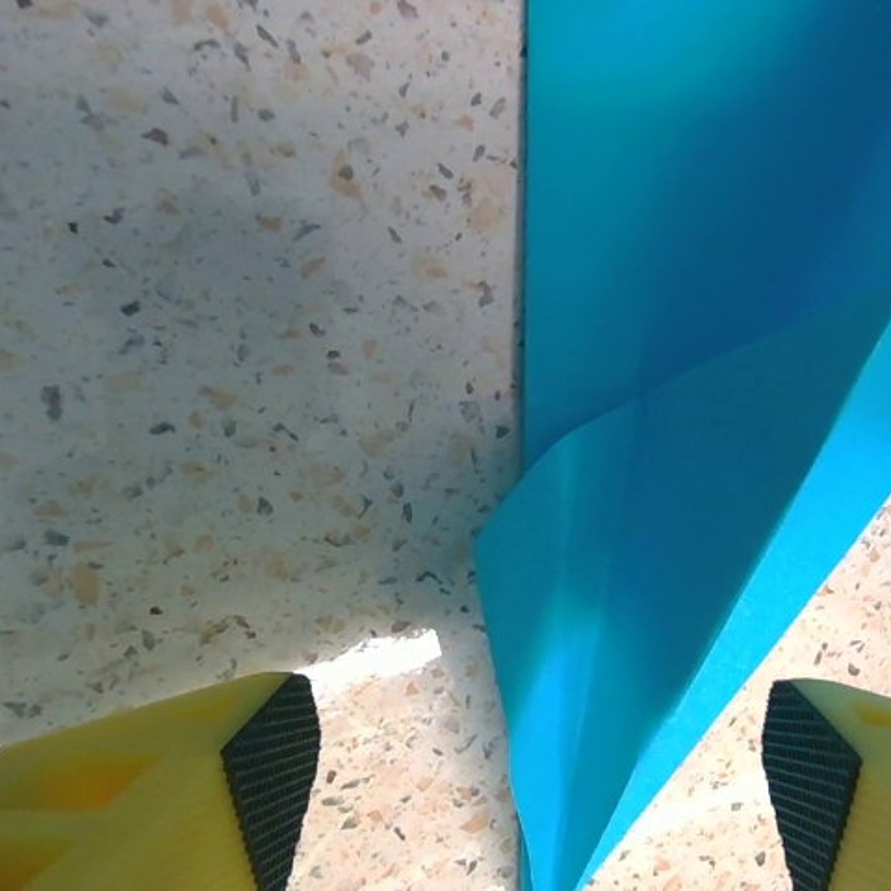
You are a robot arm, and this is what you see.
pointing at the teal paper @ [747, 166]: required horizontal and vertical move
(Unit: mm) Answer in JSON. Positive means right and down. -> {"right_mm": 35, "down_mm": -59}
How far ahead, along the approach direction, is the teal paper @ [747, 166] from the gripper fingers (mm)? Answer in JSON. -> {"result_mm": 64}
